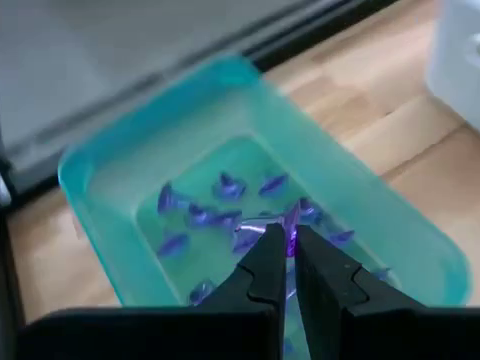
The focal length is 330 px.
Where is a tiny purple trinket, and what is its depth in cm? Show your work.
Location: (230, 188)
Edges: (216, 183), (243, 194)
Apparent span = √((243 − 216)² + (194 − 183)²) = 29 px
True span ≈ 2.2 cm
Distance from the camera = focal length × true span / apparent span = 330 × 2.2 / 29 = 25.0 cm
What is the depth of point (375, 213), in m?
0.212
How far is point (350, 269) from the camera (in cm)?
7.3
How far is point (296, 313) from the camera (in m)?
0.189
